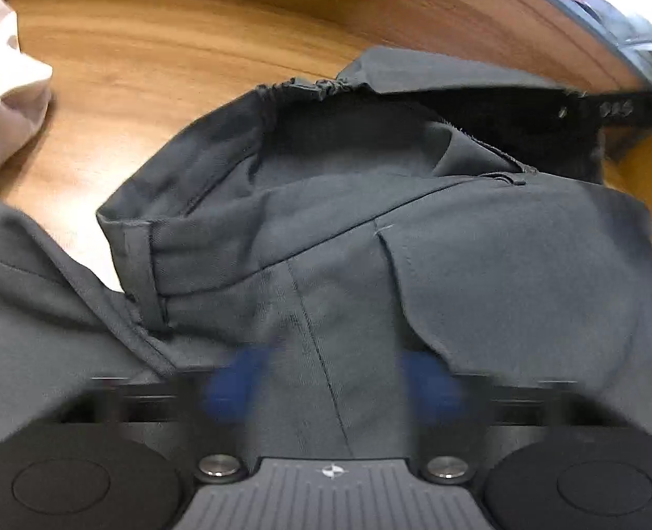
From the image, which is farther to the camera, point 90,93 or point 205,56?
point 205,56

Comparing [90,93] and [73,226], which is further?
[90,93]

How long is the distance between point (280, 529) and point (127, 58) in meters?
0.349

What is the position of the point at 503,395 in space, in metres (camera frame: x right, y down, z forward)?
(0.041, 0.031, 0.081)

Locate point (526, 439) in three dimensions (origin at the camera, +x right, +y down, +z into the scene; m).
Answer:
(0.038, 0.034, 0.062)

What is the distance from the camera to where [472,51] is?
0.340m

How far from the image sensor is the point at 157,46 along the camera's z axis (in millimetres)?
282

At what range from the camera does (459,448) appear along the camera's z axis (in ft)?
0.203

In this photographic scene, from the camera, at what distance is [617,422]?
6.4cm

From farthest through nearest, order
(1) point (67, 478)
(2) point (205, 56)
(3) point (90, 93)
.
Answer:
1. (2) point (205, 56)
2. (3) point (90, 93)
3. (1) point (67, 478)

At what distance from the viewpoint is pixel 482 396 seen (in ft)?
0.268

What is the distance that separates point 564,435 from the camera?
6.0 centimetres

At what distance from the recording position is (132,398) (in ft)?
0.256

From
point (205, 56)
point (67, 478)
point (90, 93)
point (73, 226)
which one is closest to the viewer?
point (67, 478)

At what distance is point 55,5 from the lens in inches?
10.09

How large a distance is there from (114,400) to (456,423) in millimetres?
75

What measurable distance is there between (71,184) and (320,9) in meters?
0.272

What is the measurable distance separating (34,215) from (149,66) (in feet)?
0.527

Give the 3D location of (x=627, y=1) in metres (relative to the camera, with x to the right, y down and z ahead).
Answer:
(0.321, -0.281, 0.244)

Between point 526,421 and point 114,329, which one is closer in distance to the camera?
point 526,421

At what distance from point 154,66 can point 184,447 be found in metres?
0.310

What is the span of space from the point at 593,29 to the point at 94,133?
0.484 meters

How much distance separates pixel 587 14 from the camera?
27.5cm
